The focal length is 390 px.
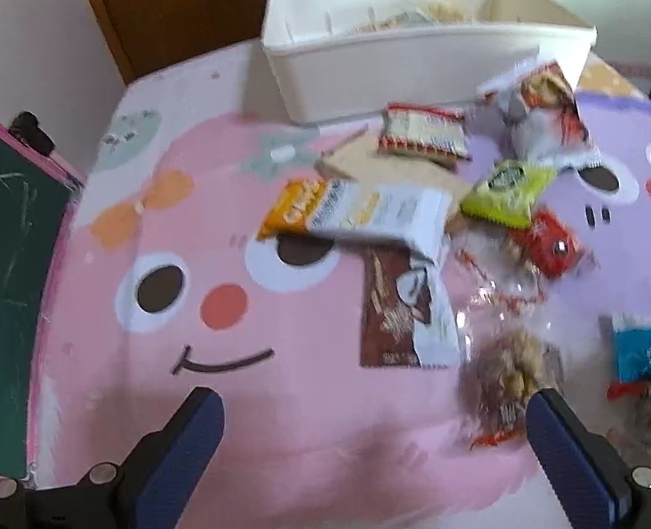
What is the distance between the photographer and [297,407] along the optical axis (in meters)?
0.205

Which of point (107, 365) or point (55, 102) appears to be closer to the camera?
point (107, 365)

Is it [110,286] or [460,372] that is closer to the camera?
[460,372]

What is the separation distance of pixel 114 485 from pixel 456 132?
310mm

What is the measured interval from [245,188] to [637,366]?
304 mm

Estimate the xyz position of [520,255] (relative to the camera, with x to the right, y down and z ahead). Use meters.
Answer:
(0.116, -0.006, 0.215)

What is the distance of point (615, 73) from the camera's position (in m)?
0.360

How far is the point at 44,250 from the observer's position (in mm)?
497

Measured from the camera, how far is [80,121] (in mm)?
1072

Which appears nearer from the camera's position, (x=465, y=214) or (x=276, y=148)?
(x=465, y=214)

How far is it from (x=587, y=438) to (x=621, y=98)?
44.2cm

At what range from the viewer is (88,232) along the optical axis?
32.6 centimetres

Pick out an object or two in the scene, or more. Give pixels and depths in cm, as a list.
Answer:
- brown packet (399, 312): 21.5 cm
- cartoon-face tablecloth (168, 338): 24.4 cm
- red packet (552, 252): 20.0 cm
- white bin (424, 50): 28.4 cm
- green packet (507, 191): 23.0 cm

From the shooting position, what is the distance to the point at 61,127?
0.959m

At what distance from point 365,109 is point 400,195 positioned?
0.138 meters

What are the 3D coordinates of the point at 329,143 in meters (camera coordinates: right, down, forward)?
(0.002, -0.104, 0.328)

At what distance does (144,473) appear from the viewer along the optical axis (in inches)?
2.84

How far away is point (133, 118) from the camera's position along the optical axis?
438mm
